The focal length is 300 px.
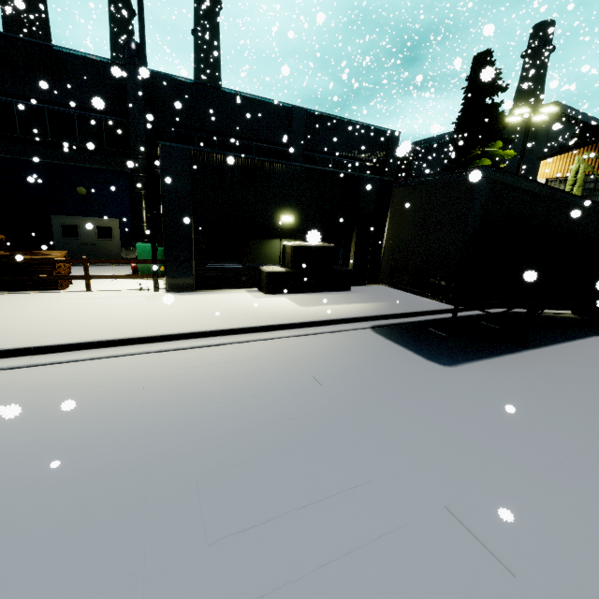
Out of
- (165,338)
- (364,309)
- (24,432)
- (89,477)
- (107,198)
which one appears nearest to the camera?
(89,477)

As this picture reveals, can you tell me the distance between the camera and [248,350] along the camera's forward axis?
22.9 ft

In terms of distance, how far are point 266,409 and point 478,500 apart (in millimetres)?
2960

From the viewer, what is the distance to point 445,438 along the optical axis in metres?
4.37

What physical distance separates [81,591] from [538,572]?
387cm

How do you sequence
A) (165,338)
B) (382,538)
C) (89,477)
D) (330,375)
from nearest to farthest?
(382,538), (89,477), (330,375), (165,338)

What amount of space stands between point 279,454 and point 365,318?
621 centimetres

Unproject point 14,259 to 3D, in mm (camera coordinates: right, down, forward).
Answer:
(-8884, -1240, 9336)

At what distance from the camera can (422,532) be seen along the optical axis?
2.98 meters

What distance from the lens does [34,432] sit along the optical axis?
399 cm

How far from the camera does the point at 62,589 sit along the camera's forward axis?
93.1 inches

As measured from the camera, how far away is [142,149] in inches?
513

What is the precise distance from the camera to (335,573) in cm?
257

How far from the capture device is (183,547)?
2711 millimetres

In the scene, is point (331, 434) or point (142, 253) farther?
point (142, 253)

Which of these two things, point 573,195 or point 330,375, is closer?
point 330,375

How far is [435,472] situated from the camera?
3744mm

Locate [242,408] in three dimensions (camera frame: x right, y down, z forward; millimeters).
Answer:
(-907, 1746, 4797)

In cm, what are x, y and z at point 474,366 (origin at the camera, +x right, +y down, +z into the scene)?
(402, 154, 689)

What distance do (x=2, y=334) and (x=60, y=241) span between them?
1188 cm

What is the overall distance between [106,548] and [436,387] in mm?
5418

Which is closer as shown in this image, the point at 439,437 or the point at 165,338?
the point at 439,437

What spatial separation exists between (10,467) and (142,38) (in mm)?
11353
